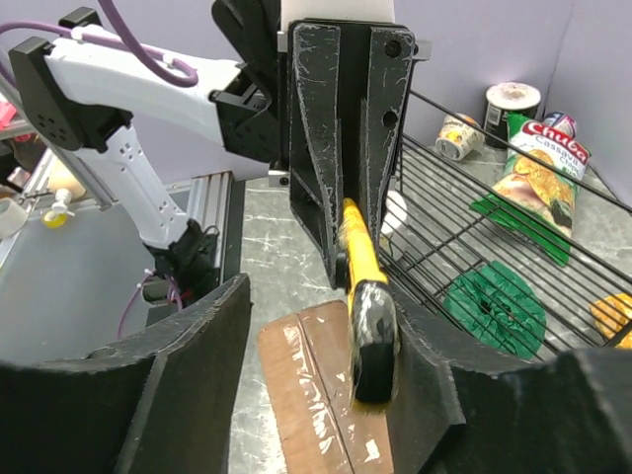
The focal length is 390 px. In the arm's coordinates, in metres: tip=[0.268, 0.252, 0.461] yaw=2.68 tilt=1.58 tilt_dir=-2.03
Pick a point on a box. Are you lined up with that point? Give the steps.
Box: at (328, 438)
Where the gripper would land if it went straight down: (357, 435)
Gap right in the picture ≈ -0.025 m
Gap up in the picture ≈ -0.002 m
Picture right, in the arm's axes = (cos(yaw), sin(yaw)) = (cos(2.68), sin(2.68)) = (-0.895, 0.445)
Picture up, in the arm's axes = (-sin(yaw), cos(yaw)) = (-0.445, -0.895)
Move = gap right · picture right + gap up · picture up = -0.025 · (-0.895, 0.445) + (-0.002) · (-0.445, -0.895) = (0.023, -0.009) m
Target = tip + move = (0.268, 0.252) + (0.023, -0.009) = (0.291, 0.243) m
Distance to move = √(0.023² + (-0.009)²) = 0.025 m
Lined up (within 0.02 m)? 0.025 ≥ 0.02, so no
